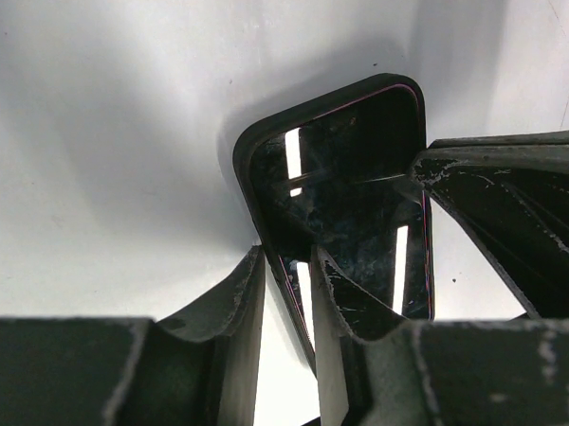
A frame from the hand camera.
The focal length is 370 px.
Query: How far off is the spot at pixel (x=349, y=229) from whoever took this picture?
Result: It's about 156 mm away.
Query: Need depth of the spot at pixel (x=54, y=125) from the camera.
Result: Depth: 107 mm.
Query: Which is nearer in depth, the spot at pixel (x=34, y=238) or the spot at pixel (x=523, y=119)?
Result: The nearer one is the spot at pixel (x=34, y=238).
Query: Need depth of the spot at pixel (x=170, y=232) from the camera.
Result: About 136 mm from the camera.
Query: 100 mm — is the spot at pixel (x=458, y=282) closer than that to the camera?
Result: Nope
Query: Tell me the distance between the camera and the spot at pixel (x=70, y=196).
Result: The depth is 117 mm.
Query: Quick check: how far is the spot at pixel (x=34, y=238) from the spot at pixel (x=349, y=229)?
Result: Close to 114 mm.
